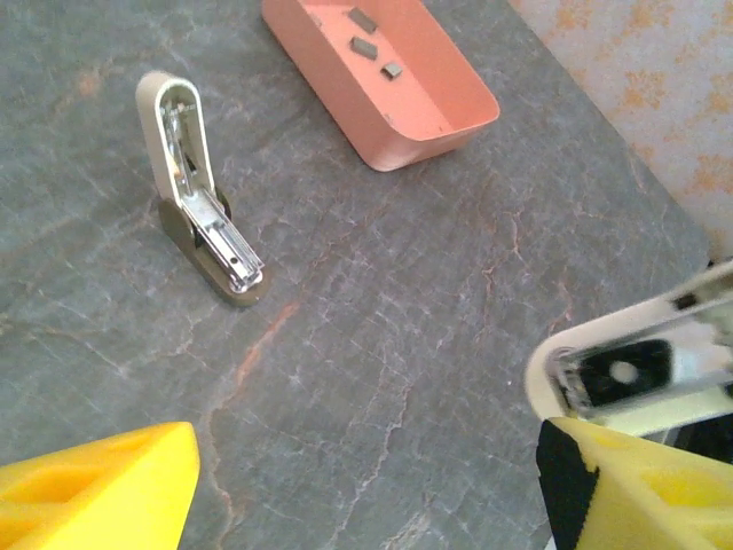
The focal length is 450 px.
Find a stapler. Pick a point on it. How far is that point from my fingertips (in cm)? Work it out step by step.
Where the fingertips would meet: at (366, 442), depth ≈ 9.4 cm
Stapler: at (195, 211), depth ≈ 21.8 cm
Forward = object depth − fingertip depth = 21.8 − 9.4 = 12.4 cm
Right of the fingertips ≈ -8.2 cm
Down from the fingertips ≈ -6.6 cm
Straight-line distance = √(forward² + right² + down²) = √(12.4² + (-8.2)² + (-6.6)²) = 16.3 cm
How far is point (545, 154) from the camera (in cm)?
45.6
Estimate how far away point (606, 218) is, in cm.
45.5
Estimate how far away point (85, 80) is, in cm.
24.9
